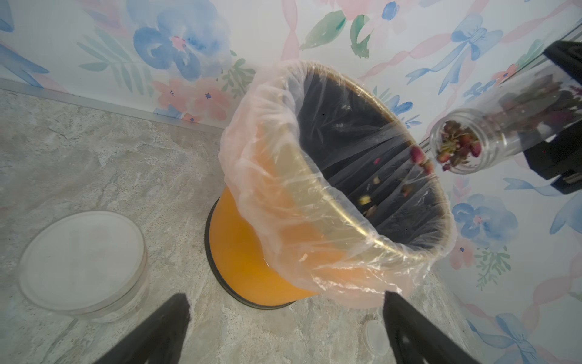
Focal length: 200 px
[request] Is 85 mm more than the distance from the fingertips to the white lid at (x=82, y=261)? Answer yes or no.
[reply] No
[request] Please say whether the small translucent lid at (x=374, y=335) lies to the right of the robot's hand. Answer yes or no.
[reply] Yes
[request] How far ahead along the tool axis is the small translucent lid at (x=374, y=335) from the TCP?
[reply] Approx. 173 mm.
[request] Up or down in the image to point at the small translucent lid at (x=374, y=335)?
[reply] Go down to aim at the small translucent lid at (x=374, y=335).
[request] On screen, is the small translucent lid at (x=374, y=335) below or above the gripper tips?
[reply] The small translucent lid at (x=374, y=335) appears below the gripper tips in the 2D image.
